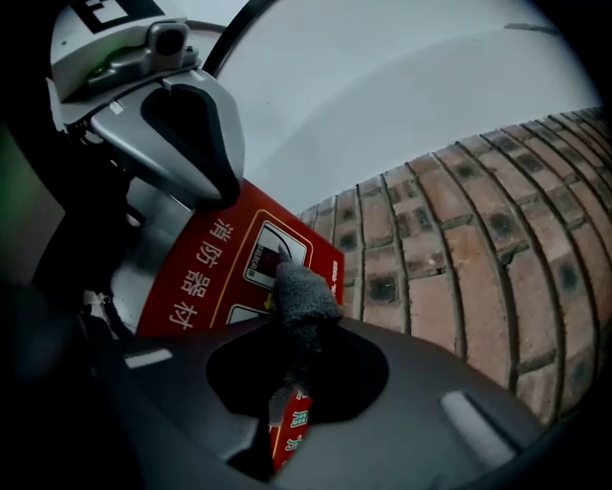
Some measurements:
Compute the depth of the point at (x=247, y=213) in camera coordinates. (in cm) 12.5
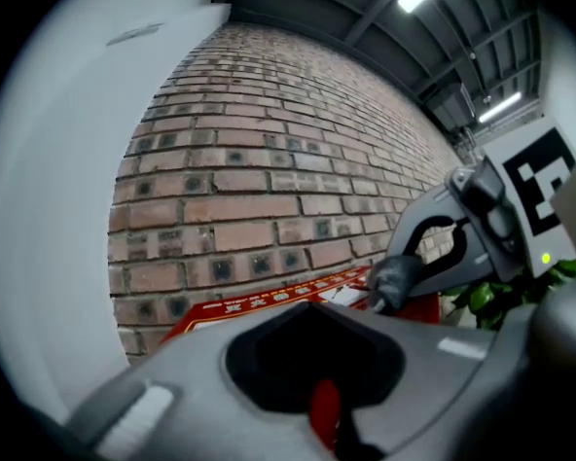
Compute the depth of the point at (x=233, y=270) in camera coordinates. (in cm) 26.0
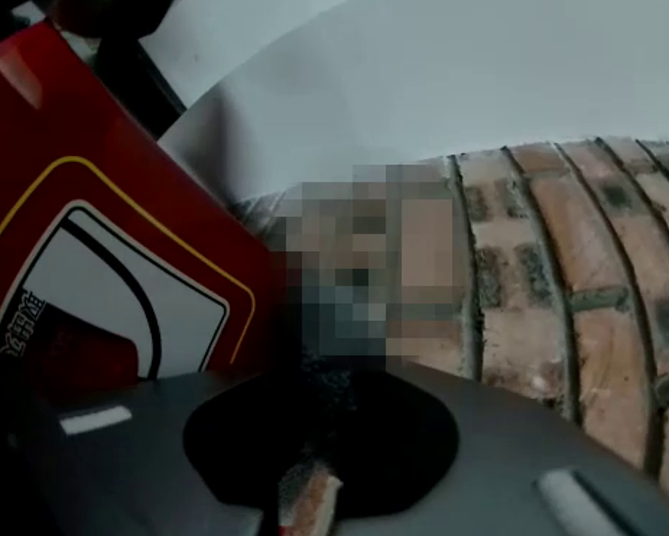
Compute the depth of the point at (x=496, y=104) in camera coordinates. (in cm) 15.5
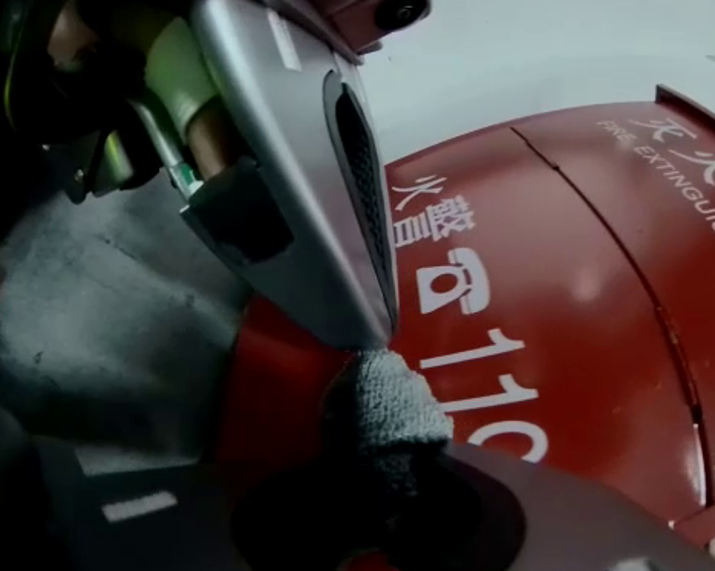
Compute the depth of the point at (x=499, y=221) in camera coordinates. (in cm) 13.1
